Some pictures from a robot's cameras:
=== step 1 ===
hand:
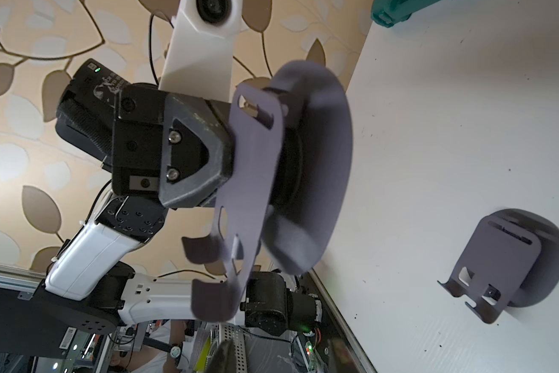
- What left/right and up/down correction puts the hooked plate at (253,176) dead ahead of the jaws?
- left: 0.011 meters, then up: 0.047 meters
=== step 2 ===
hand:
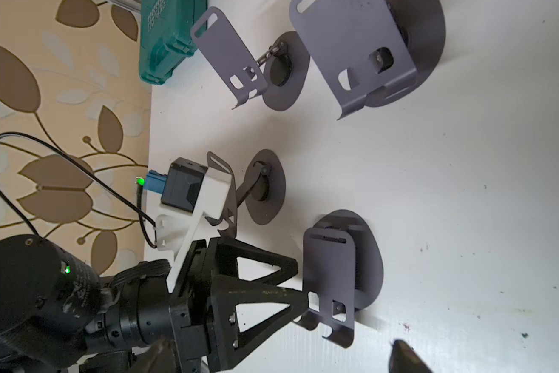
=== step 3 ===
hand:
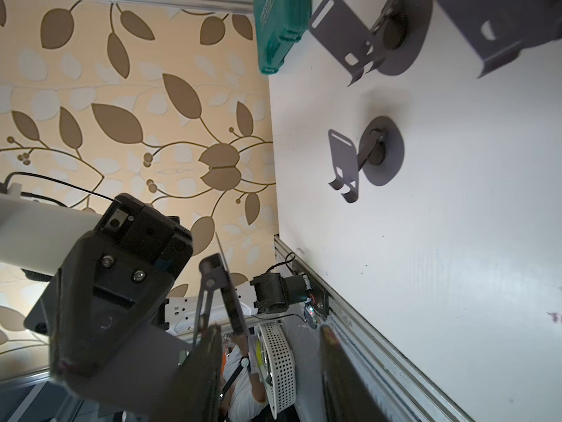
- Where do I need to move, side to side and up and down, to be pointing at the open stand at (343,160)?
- right: 0.095 meters, then up: 0.001 meters
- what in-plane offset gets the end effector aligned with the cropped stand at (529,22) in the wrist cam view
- right: 0.158 meters, then up: 0.118 meters
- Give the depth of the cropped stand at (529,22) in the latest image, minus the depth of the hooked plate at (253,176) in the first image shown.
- 0.037 meters
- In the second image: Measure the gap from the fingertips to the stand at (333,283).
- about 0.157 meters
